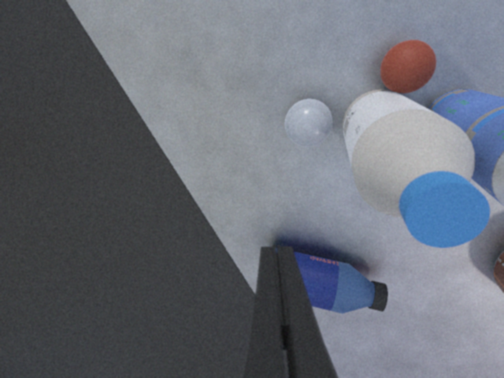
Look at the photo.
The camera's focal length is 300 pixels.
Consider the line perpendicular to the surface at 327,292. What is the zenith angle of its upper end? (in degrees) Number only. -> 23
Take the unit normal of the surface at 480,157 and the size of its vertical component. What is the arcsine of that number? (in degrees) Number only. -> 0
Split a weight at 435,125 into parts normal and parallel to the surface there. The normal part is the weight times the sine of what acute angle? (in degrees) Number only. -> 27
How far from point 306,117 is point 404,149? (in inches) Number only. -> 5
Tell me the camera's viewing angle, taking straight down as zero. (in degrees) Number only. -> 27
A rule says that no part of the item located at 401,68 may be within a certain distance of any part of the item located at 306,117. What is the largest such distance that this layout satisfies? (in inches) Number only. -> 2
